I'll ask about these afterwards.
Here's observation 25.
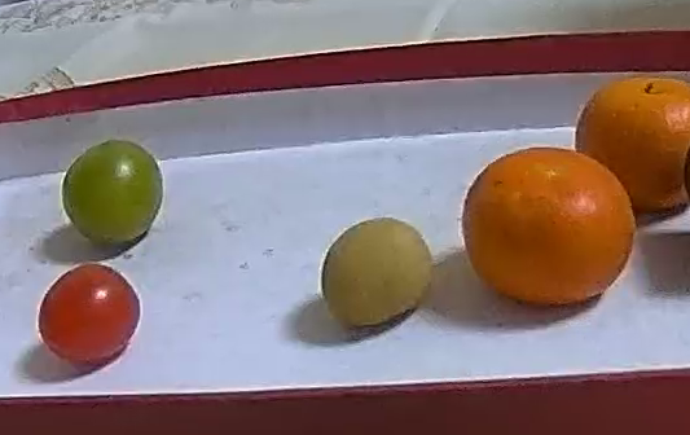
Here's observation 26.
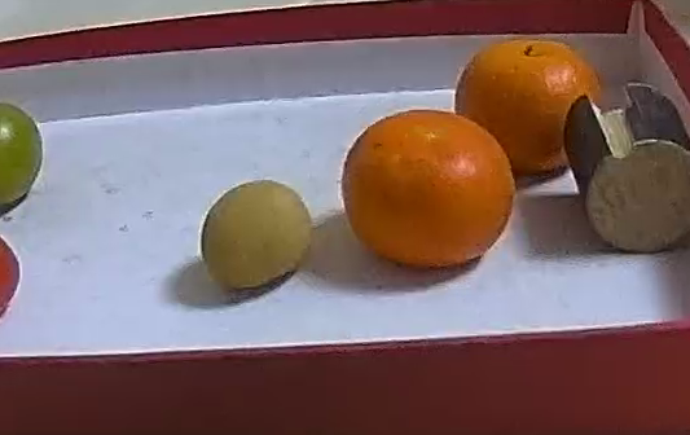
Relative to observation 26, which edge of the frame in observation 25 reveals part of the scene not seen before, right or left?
left
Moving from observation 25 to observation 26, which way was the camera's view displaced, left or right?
right
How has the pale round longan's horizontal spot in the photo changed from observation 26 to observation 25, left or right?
right
